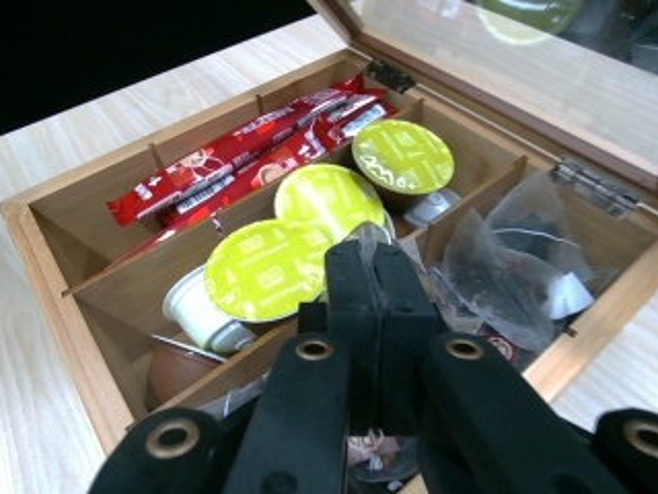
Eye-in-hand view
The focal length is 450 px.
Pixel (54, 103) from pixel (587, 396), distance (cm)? roughly 64.8 centimetres
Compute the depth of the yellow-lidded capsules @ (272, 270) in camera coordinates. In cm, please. Somewhere near 17.6 centimetres.
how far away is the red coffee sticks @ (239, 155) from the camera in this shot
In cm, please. 23.2 centimetres or so.
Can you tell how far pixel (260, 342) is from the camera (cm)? About 16.4 centimetres.
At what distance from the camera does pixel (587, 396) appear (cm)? About 22.2 centimetres.
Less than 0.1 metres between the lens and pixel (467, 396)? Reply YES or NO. YES
